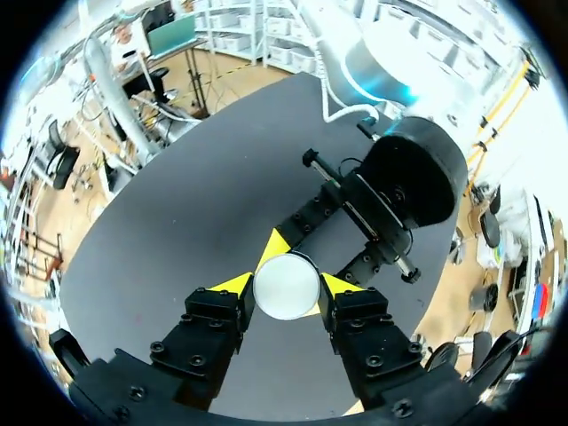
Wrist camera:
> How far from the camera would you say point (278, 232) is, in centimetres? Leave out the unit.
14.0
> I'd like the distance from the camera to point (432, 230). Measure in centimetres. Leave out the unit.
33.6
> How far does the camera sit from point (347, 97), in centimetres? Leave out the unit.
24.5
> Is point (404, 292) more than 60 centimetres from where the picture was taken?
No.
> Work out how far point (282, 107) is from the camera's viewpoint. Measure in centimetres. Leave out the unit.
44.7
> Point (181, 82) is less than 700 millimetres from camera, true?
No.
